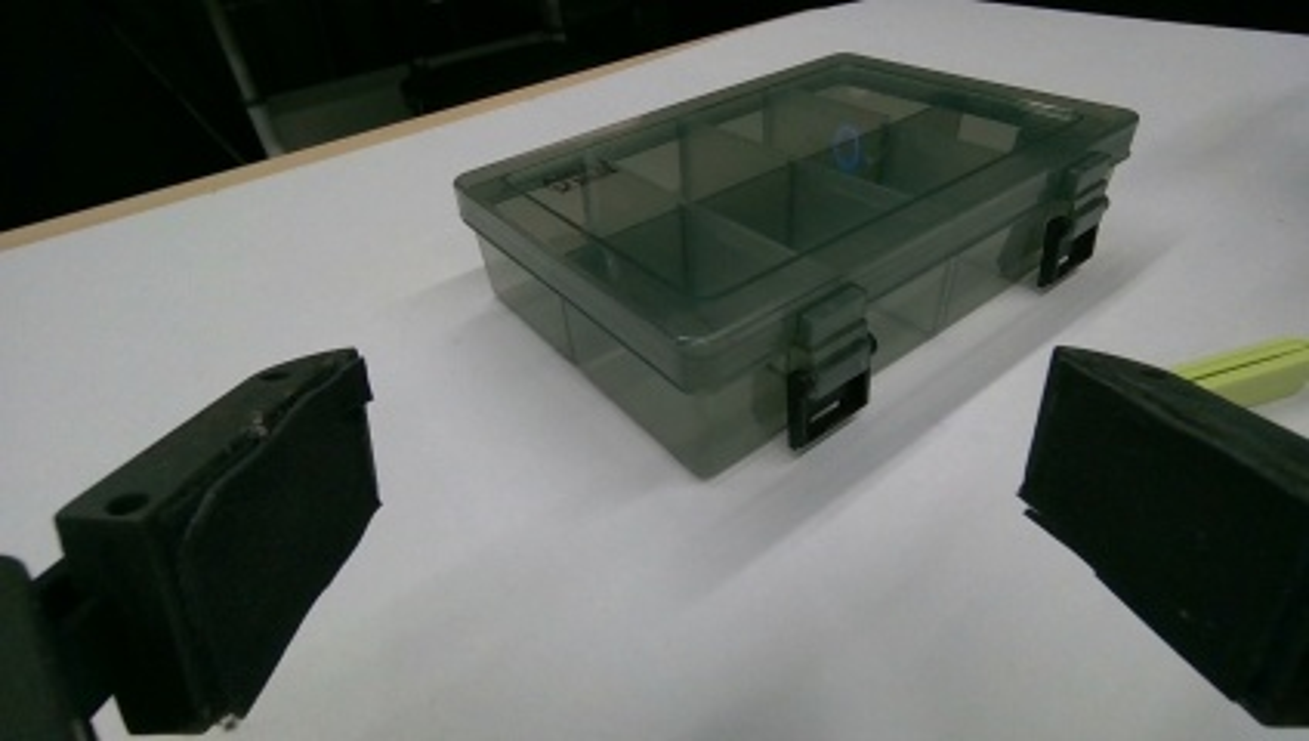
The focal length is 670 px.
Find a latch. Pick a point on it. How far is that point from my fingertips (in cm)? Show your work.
Where the fingertips would meet: pixel (714, 382), depth ≈ 11.2 cm
Latch: pixel (835, 347), depth ≈ 16.4 cm
Forward = object depth − fingertip depth = 16.4 − 11.2 = 5.2 cm
Right of the fingertips ≈ 3.4 cm
Down from the fingertips ≈ -0.8 cm
Total distance = √(forward² + right² + down²) = √(5.2² + 3.4² + (-0.8)²) = 6.3 cm
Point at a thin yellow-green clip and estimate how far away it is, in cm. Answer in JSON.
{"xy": [1258, 375], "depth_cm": 17.3}
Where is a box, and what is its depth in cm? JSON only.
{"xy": [739, 245], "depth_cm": 19.8}
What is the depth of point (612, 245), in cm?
20.0
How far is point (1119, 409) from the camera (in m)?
0.063
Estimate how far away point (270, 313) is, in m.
0.260
